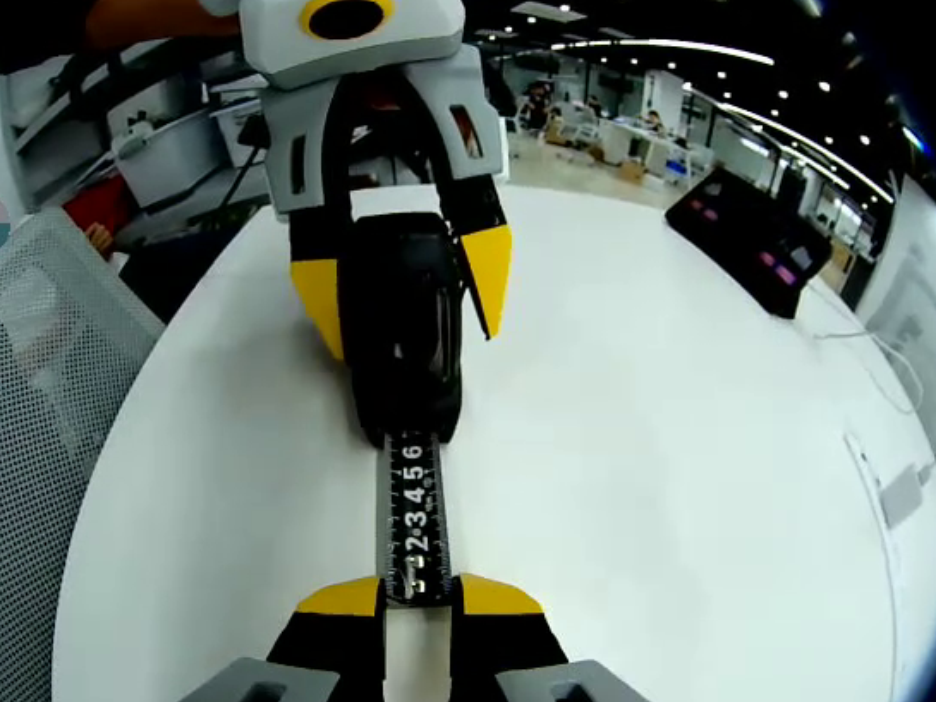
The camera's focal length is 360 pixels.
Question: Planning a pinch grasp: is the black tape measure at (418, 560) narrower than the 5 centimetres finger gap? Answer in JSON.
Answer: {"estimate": true}

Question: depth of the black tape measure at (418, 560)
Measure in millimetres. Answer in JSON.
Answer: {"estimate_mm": 118}

